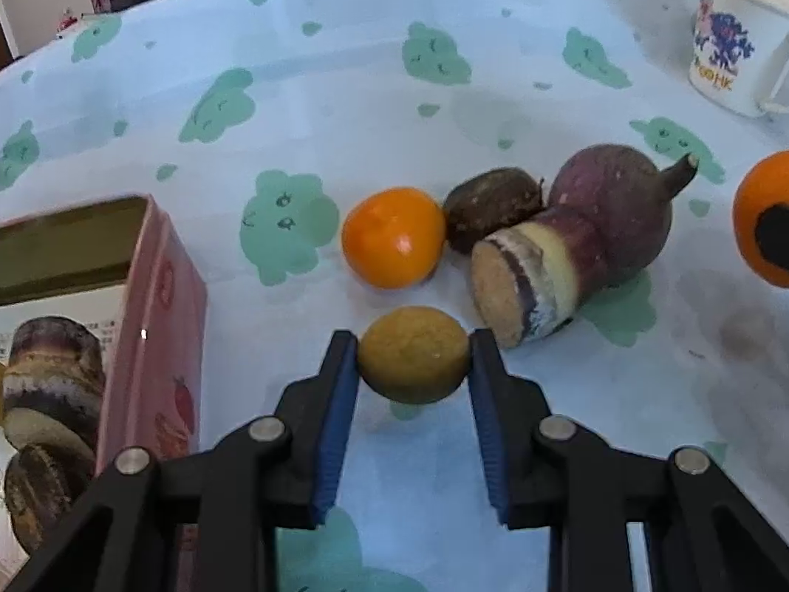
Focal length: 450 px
What's the grasp width for the round yellow-brown fruit at column 415, row 352?

1.1 inches

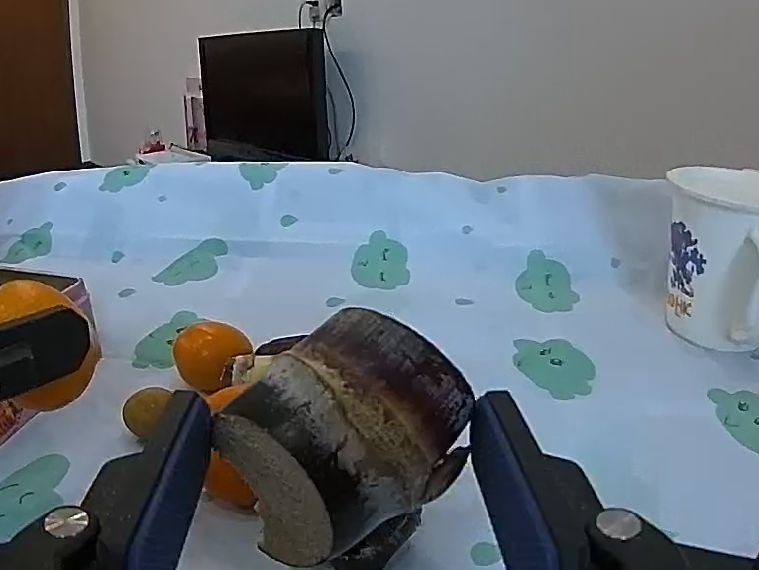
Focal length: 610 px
What's the grasp width for the cut brown-skinned taro chunk at column 349, row 424?

1.7 inches

